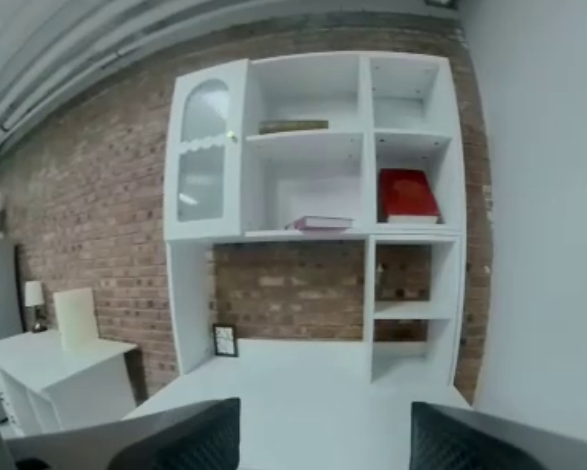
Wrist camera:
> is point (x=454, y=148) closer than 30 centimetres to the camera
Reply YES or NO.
NO.
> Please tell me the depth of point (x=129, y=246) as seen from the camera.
~125.1 centimetres.
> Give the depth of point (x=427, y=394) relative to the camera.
~56.8 centimetres.
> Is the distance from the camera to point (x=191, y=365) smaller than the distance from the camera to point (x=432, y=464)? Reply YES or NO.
NO.
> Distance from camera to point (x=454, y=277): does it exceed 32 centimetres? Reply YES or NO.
YES.
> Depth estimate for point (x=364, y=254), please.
~100.2 centimetres.
